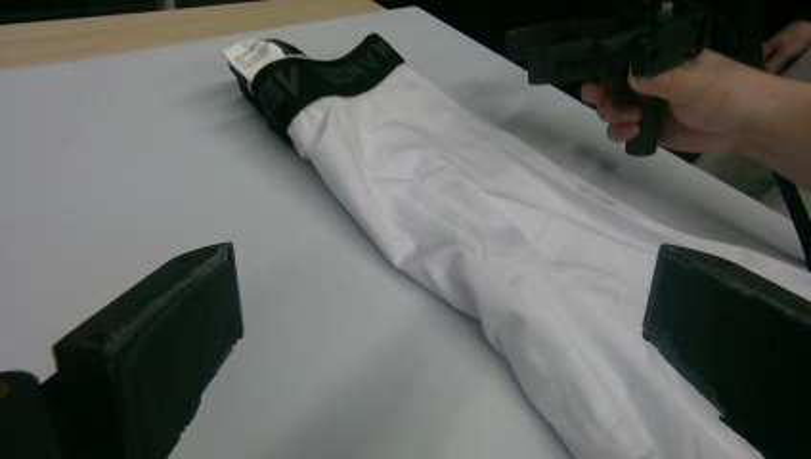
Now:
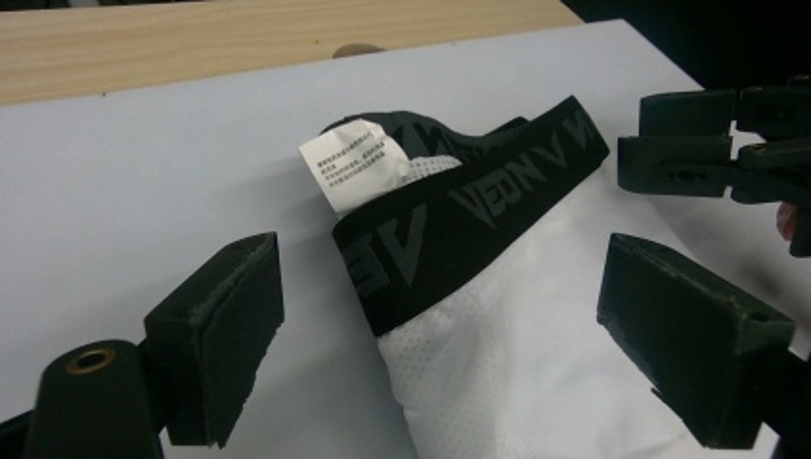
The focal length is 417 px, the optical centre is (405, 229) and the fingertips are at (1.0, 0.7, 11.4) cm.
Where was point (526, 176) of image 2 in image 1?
[356, 72]
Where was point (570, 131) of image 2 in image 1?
[377, 49]
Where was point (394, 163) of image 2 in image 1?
[276, 53]
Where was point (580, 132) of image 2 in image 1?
[383, 50]
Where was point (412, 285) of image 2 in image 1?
[296, 96]
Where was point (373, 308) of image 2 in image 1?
[280, 112]
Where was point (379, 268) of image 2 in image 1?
[279, 91]
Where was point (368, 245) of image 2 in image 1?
[271, 82]
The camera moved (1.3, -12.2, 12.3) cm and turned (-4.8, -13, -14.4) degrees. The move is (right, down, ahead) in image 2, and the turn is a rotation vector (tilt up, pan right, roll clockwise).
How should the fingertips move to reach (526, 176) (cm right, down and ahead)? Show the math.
In image 1: (356, 72)
Lens distortion: small
Corrected for the turn = (356, 72) rotated by (4.8, 13, 14.4) degrees = (497, 34)
Parallax in y = 34 - 176 = -142 px
Pixels from centre = 34 - 229 = -195 px
Depth = (focal length × move down - pixels from centre × move ahead) / parallax = (417 × (-12.2) - (-195) × 12.3) / (-142) = (-5087.4 - (-2398.5)) / (-142) = -2688.9 / (-142) = 18.9 cm
Right of the camera = (x - centre x) × depth / focal length = (526 - 405) × 18.9 / 417 = 5.5 cm
Down from the camera = (y - centre y) × depth / focal length = (176 - 229) × 18.9 / 417 = -2.4 cm
Offset = (right, down, depth) - fingertips = (5.5, -2.4, 18.9) - (1.0, 0.7, 11.4) = (4.5, -3.1, 7.5) cm
Is that point where the fingertips would close? no
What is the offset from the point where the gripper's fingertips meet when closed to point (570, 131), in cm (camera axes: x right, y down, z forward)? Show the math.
In image 1: (377, 49)
Lens distortion: small
Corrected for the turn = (377, 49) rotated by (4.8, 13, 14.4) degrees = (526, 12)
Parallax in y = 12 - 131 = -119 px
Pixels from centre = 12 - 229 = -217 px
Depth = (focal length × move down - pixels from centre × move ahead) / parallax = (417 × (-12.2) - (-217) × 12.3) / (-119) = (-5087.4 - (-2669.1)) / (-119) = -2418.3 / (-119) = 20.3 cm
Right of the camera = (x - centre x) × depth / focal length = (570 - 405) × 20.3 / 417 = 8.0 cm
Down from the camera = (y - centre y) × depth / focal length = (131 - 229) × 20.3 / 417 = -4.8 cm
Offset = (right, down, depth) - fingertips = (8.0, -4.8, 20.3) - (1.0, 0.7, 11.4) = (7.0, -5.5, 8.9) cm
Is that point where the fingertips would close? no
